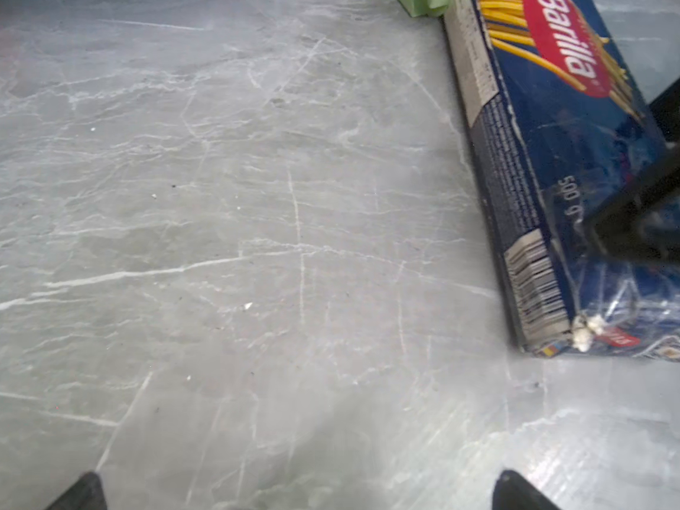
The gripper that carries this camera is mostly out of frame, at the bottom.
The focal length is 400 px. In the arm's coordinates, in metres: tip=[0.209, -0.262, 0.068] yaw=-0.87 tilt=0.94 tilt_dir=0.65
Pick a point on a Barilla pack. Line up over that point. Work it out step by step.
Barilla pack: at (565, 133)
Spot straight below the gripper: (287, 493)
Error right in the image ≈ 0.112 m
Error up in the image ≈ 0.122 m
Image right, in the arm's axes = (cos(yaw), sin(yaw)) = (cos(-0.87), sin(-0.87)) = (0.645, -0.764)
Image up, in the arm's axes = (-sin(yaw), cos(yaw)) = (0.764, 0.645)
Move = error right × image right + error up × image up = 0.112 × (0.645, -0.764) + 0.122 × (0.764, 0.645) = (0.165, -0.007) m
Target = tip + move = (0.209, -0.262) + (0.165, -0.007) = (0.374, -0.269) m
Distance to move = √(0.165² + (-0.007)²) = 0.165 m
Lined up already (within 0.02 m)? 0.165 ≥ 0.02, so no
